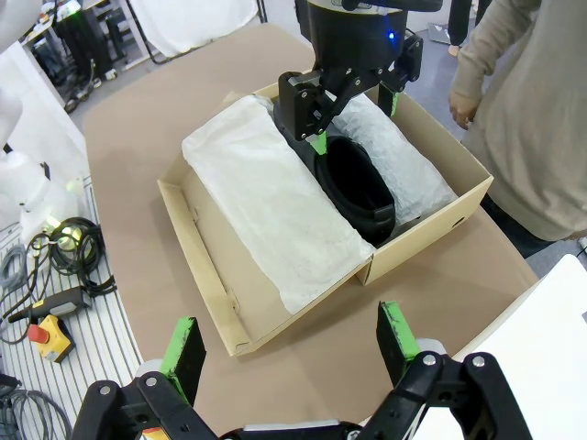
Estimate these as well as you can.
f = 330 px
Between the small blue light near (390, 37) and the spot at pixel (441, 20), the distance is 312 centimetres.
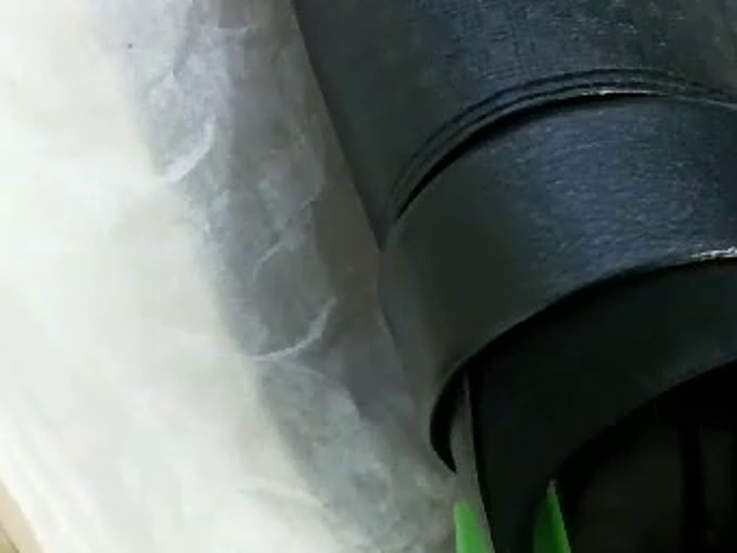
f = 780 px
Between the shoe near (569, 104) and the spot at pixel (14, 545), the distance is 30 centimetres.
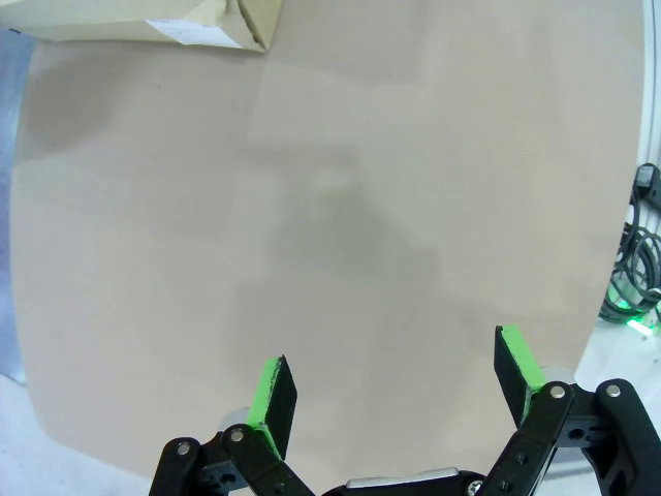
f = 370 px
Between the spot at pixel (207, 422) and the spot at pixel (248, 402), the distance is 5 centimetres.
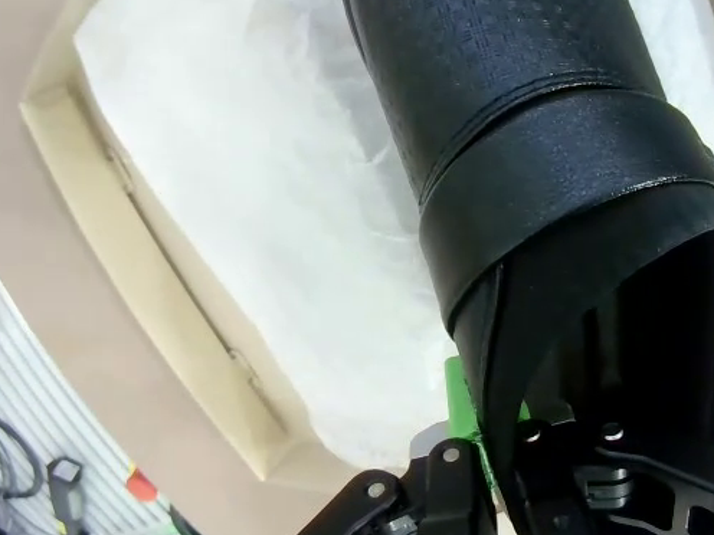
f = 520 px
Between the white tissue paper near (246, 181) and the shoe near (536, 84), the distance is 20 centimetres.
